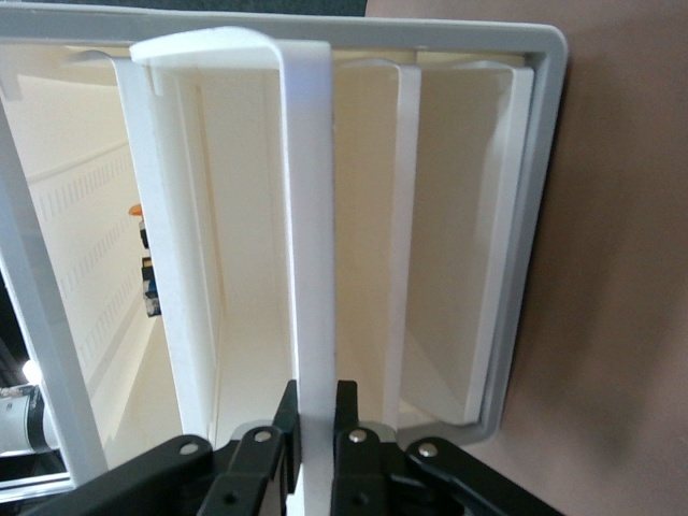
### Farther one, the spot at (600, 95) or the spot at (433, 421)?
The spot at (433, 421), it's more distant.

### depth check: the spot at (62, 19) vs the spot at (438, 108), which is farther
I'd go with the spot at (438, 108).

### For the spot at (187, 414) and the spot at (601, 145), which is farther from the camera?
It's the spot at (187, 414).

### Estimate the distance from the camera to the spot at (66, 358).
Somewhere near 22.7 cm.

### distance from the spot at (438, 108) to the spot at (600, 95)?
I'd say 8.8 cm.

